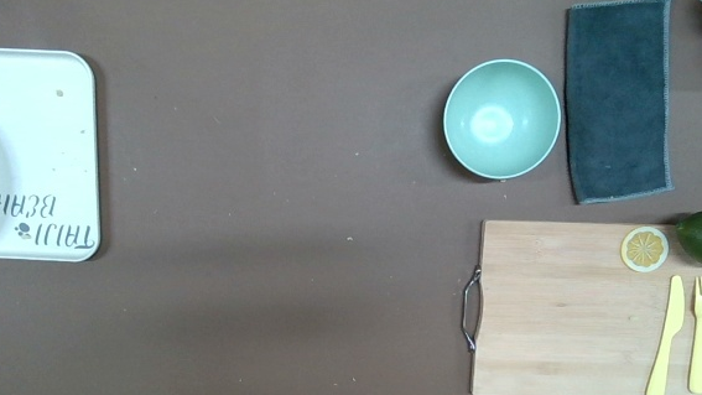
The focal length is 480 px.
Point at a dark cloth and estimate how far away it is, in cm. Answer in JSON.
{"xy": [618, 98], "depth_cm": 58.0}
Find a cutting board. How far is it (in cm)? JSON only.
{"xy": [568, 308], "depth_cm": 62.0}
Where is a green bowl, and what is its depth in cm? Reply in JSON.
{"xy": [503, 118], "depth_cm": 57.8}
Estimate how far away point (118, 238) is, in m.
0.627
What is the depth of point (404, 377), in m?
0.647
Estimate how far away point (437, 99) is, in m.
0.590
